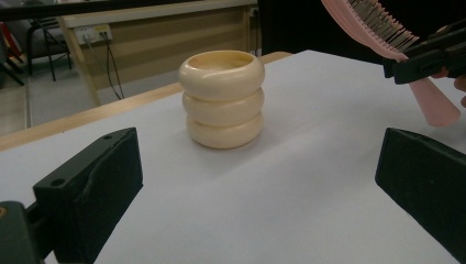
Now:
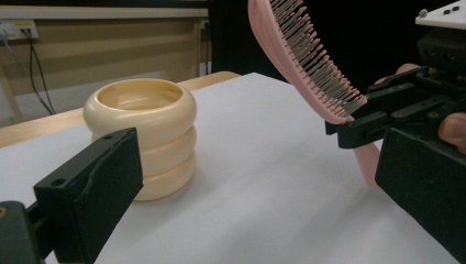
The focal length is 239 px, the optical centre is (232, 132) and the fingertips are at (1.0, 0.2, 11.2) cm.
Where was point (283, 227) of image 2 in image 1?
[342, 167]
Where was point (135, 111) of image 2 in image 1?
[217, 71]
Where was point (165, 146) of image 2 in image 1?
[238, 102]
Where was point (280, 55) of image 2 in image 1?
[345, 13]
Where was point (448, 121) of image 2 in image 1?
out of view
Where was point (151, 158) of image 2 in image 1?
[226, 112]
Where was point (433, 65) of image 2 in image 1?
out of view
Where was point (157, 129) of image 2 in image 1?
[233, 86]
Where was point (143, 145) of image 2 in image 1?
[220, 99]
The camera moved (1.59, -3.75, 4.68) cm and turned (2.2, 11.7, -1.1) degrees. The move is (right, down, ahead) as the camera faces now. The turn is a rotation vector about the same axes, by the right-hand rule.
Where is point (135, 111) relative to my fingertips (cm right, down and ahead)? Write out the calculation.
In image 1: (217, 71)
Lens distortion: small
Corrected for the turn = (217, 71) rotated by (-2.2, -11.7, 1.1) degrees = (168, 78)
Disparity in x = 168 - 135 = 33 px
Pixels from centre = 168 - 232 = -64 px
Depth = (focal length * move right - pixels from centre * move ahead) / disparity = (239 * 1.59 - (-64) * 4.68) / 33 = (380.01 - (-299.52)) / 33 = 679.53 / 33 = 20.6 cm
Right of the camera = (x - centre x) * depth / focal length = (135 - 232) * 20.6 / 239 = -8.4 cm
Down from the camera = (y - centre y) * depth / focal length = (111 - 132) * 20.6 / 239 = -1.8 cm
From the fingertips = (right, down, depth) - fingertips = (-8.4, -1.8, 20.6) - (1.0, 0.2, 11.2) = (-9.4, -2.0, 9.4) cm
Between the fingers? no
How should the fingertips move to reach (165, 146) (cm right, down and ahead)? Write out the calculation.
In image 1: (238, 102)
Lens distortion: small
Corrected for the turn = (238, 102) rotated by (-2.2, -11.7, 1.1) degrees = (189, 111)
Disparity in y = 111 - 146 = -35 px
Pixels from centre = 111 - 132 = -21 px
Depth = (focal length * move down - pixels from centre * move ahead) / disparity = (239 * (-3.75) - (-21) * 4.68) / (-35) = (-896.25 - (-98.28)) / (-35) = -797.97 / (-35) = 22.8 cm
Right of the camera = (x - centre x) * depth / focal length = (165 - 232) * 22.8 / 239 = -6.4 cm
Down from the camera = (y - centre y) * depth / focal length = (146 - 132) * 22.8 / 239 = 1.3 cm
From the fingertips = (right, down, depth) - fingertips = (-6.4, 1.3, 22.8) - (1.0, 0.2, 11.2) = (-7.4, 1.1, 11.6) cm
Between the fingers? no
